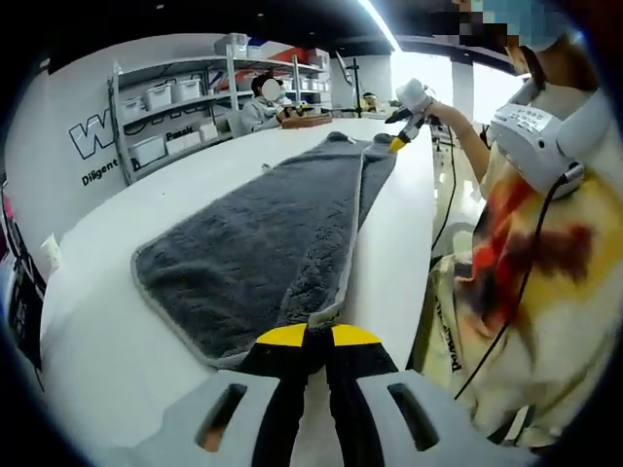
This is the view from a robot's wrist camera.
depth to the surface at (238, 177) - 0.439 meters
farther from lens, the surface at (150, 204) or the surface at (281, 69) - the surface at (281, 69)
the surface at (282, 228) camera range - 0.242 meters
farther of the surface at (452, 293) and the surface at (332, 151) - the surface at (332, 151)
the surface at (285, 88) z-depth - 2.982 meters
